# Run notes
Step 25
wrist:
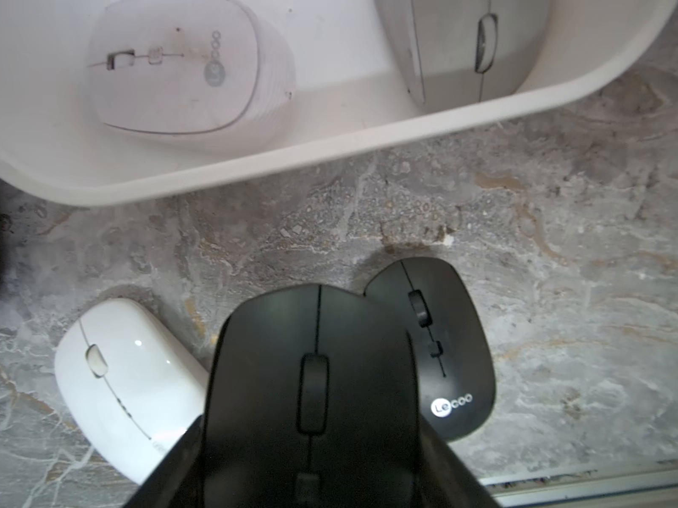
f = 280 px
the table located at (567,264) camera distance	0.181 meters
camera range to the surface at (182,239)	0.148 meters
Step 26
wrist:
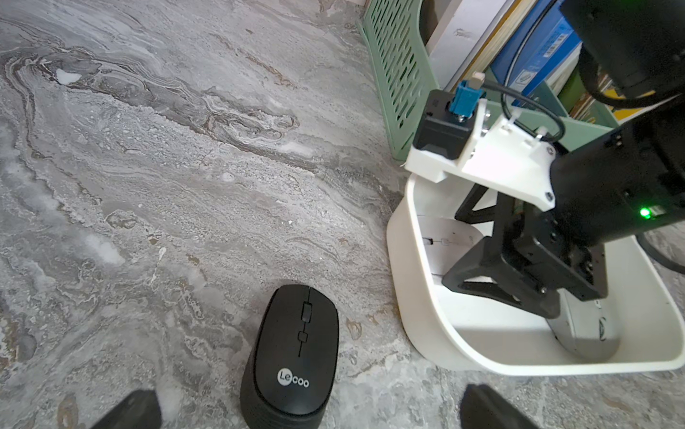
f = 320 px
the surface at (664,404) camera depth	0.328 meters
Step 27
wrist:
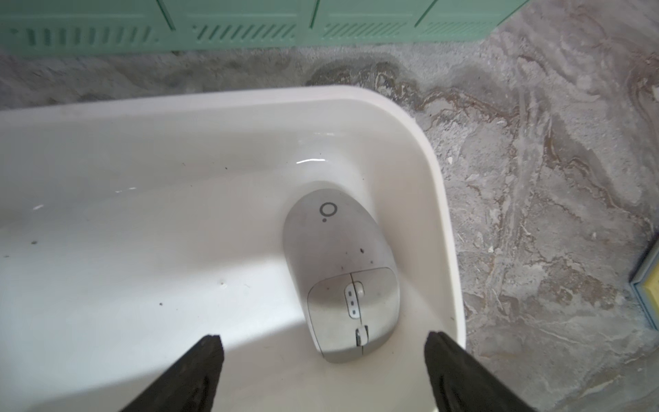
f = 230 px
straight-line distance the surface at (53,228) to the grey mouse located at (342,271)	0.161 meters
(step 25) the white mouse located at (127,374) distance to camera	0.128 meters
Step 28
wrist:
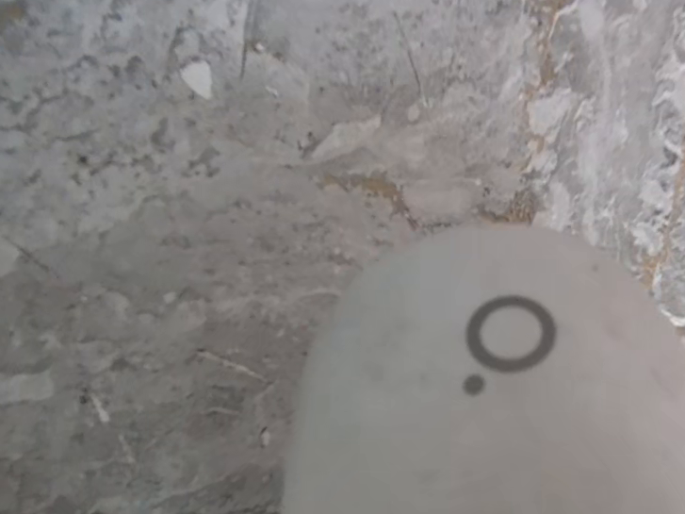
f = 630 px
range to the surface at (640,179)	0.131 meters
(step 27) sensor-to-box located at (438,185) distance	0.110 meters
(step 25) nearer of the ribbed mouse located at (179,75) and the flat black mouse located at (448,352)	the ribbed mouse
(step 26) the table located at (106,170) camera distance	0.248 meters
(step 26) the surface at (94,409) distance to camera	0.176 meters
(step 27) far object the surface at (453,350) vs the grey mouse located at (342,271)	the grey mouse located at (342,271)
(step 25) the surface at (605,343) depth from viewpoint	0.190 meters
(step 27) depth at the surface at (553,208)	0.228 meters
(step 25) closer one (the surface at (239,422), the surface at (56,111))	the surface at (239,422)
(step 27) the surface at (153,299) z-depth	0.139 meters
